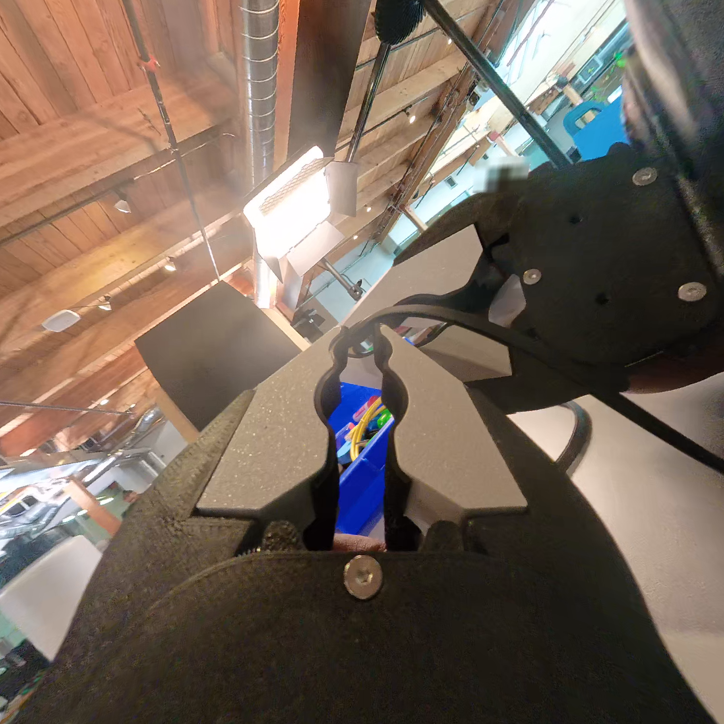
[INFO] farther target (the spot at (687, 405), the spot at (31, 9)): spot at (31, 9)
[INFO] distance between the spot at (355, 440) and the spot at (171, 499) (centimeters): 41.5
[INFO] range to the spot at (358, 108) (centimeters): 427.5
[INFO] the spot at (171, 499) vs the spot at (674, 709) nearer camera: spot at (674, 709)
